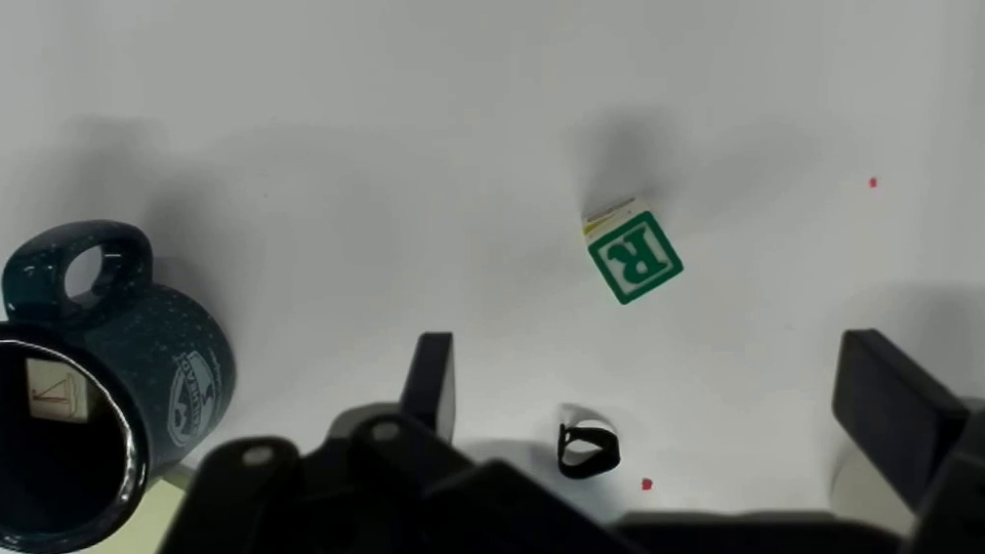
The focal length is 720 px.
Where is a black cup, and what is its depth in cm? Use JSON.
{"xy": [175, 345], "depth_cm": 33.8}
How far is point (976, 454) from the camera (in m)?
0.103
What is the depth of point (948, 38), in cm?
31.8
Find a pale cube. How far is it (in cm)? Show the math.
Location: (57, 391)
Edges: (27, 387), (92, 396)
Size in pixels = √((92 − 27)² + (396 − 387)²) = 66 px
Real size ≈ 3.1 cm
Distance = focal length × real size / size in pixels = 720 × 3.1 / 66 = 33.8 cm
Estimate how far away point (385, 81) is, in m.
0.343
